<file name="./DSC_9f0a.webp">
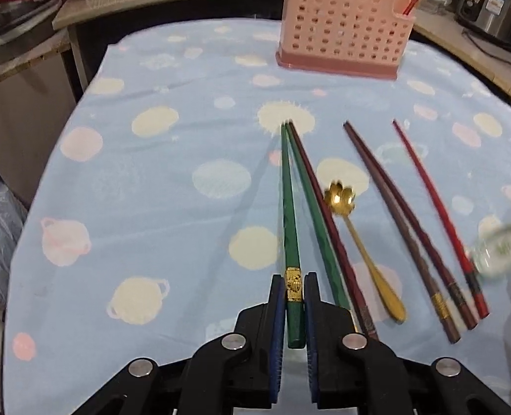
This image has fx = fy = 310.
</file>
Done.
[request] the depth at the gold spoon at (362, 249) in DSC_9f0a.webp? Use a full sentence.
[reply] Relative to the camera, the gold spoon at (362, 249) in DSC_9f0a.webp sits at a depth of 8.4in.
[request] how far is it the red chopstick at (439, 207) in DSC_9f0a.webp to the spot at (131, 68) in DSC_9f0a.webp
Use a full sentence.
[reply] The 3D distance between the red chopstick at (439, 207) in DSC_9f0a.webp and the spot at (131, 68) in DSC_9f0a.webp comes to 16.6in.
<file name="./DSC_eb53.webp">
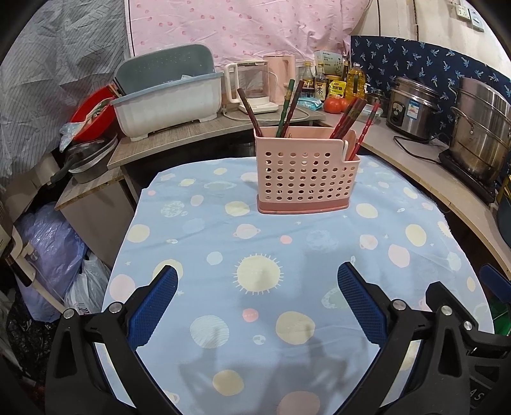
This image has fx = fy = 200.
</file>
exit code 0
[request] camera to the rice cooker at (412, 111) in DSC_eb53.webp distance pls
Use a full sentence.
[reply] The depth of the rice cooker at (412, 111) in DSC_eb53.webp is 21.4in.
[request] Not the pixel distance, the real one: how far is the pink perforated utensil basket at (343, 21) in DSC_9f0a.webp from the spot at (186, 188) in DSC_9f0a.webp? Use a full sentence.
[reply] The distance from the pink perforated utensil basket at (343, 21) in DSC_9f0a.webp to the spot at (186, 188) in DSC_9f0a.webp is 11.6in.
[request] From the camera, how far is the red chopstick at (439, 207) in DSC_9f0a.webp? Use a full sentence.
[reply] Measured from the camera, the red chopstick at (439, 207) in DSC_9f0a.webp is 9.4in away.
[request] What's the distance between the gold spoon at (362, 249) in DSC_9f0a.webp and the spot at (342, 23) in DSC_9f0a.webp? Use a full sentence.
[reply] The Euclidean distance from the gold spoon at (362, 249) in DSC_9f0a.webp to the spot at (342, 23) in DSC_9f0a.webp measures 12.0in.
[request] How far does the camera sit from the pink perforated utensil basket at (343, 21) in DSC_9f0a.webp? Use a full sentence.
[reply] The distance between the lens and the pink perforated utensil basket at (343, 21) in DSC_9f0a.webp is 13.1in.
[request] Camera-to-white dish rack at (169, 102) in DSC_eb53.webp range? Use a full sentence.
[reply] The z-distance from the camera to the white dish rack at (169, 102) in DSC_eb53.webp is 21.1in.
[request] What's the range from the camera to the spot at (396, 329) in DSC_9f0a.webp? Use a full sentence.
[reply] The distance between the camera and the spot at (396, 329) in DSC_9f0a.webp comes out to 6.8in.
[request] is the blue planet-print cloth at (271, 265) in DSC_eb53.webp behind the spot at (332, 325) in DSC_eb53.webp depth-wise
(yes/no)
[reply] Yes.
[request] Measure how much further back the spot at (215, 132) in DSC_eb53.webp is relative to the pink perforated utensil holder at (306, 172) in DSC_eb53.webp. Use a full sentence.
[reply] The distance from the camera to the spot at (215, 132) in DSC_eb53.webp minus the distance to the pink perforated utensil holder at (306, 172) in DSC_eb53.webp comes out to 10.2in.
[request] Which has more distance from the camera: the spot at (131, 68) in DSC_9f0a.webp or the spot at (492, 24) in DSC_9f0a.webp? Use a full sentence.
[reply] For the spot at (492, 24) in DSC_9f0a.webp versus the spot at (131, 68) in DSC_9f0a.webp, the deeper object is the spot at (492, 24) in DSC_9f0a.webp.
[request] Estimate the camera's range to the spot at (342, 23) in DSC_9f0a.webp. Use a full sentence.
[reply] From the lens, the spot at (342, 23) in DSC_9f0a.webp is about 13.3in away.
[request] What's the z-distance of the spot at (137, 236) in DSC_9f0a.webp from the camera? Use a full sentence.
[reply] From the lens, the spot at (137, 236) in DSC_9f0a.webp is about 8.4in away.
